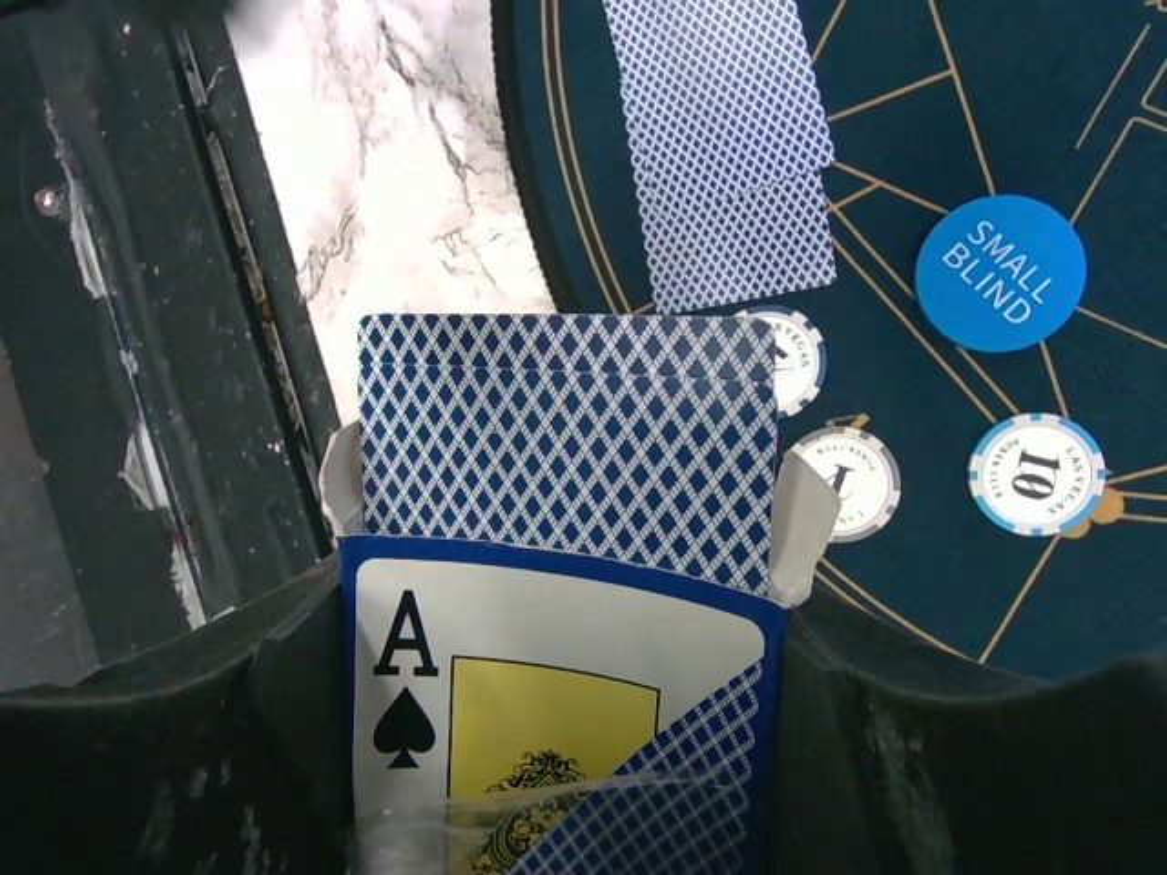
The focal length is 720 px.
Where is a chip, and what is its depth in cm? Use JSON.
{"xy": [1040, 465], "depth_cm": 23.0}
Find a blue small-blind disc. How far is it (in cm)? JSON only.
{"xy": [1003, 263], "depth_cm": 22.8}
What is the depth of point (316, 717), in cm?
9.6
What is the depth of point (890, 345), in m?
0.241
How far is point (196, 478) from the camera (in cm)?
31.1
